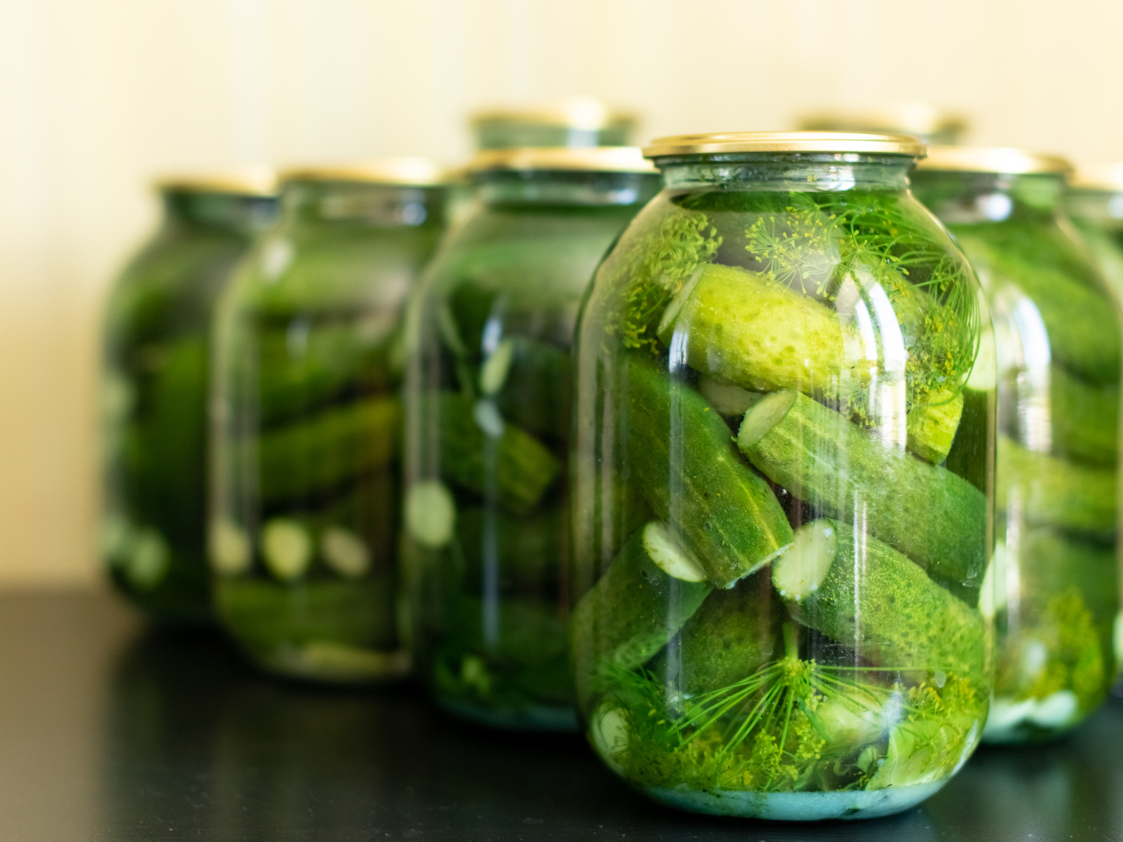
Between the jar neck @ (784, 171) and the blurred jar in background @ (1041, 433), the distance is 16.1 centimetres.
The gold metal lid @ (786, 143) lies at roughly 70.4 centimetres from the camera.
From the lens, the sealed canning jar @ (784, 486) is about 69.3 centimetres away.
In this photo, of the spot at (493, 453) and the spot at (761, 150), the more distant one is the spot at (493, 453).
